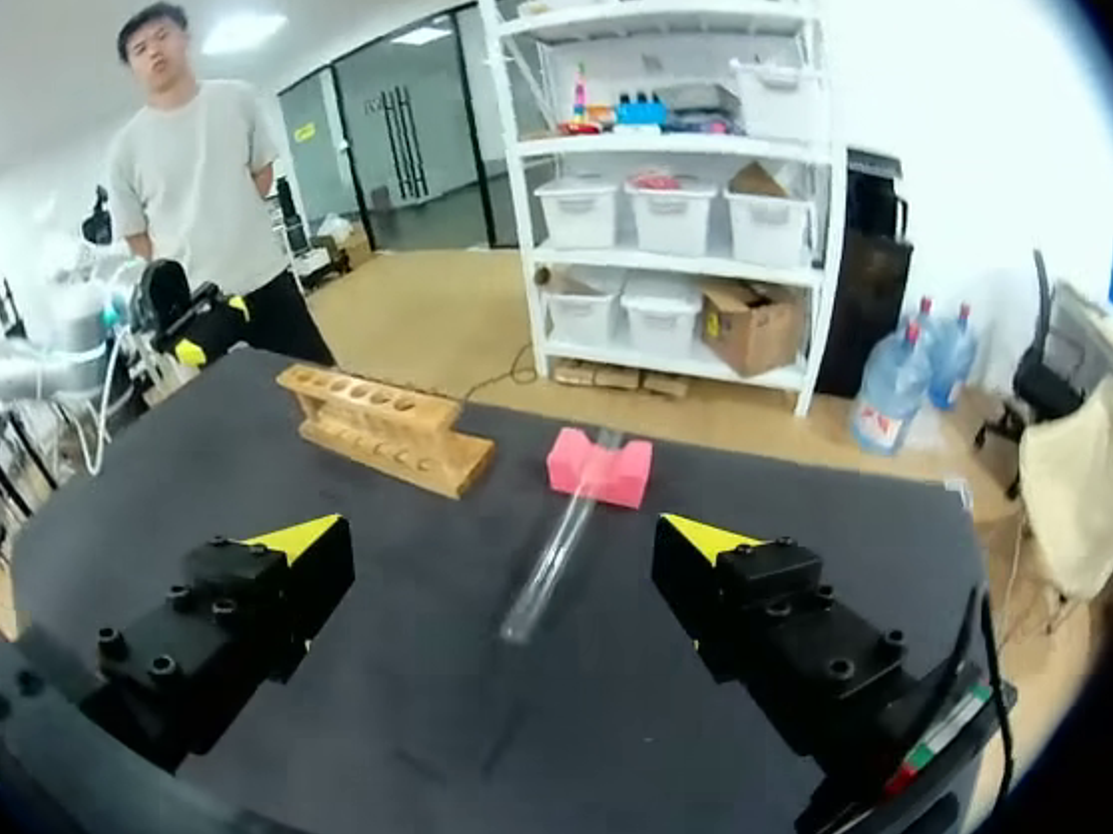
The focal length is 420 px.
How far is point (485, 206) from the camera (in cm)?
353.9
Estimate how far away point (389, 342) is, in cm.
241.6
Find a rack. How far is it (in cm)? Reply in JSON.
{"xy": [611, 36], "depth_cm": 132.9}
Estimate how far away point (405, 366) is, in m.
2.167
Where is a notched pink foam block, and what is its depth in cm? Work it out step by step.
Location: (619, 471)
Opposite edges: (549, 457), (647, 476)
Size in pixels = √((647 - 549)² + (476 - 457)²) = 100 px
Actual size ≈ 8.1 cm
Depth = focal length · actual size / size in pixels = 420 · 8.1 / 100 = 34.0 cm
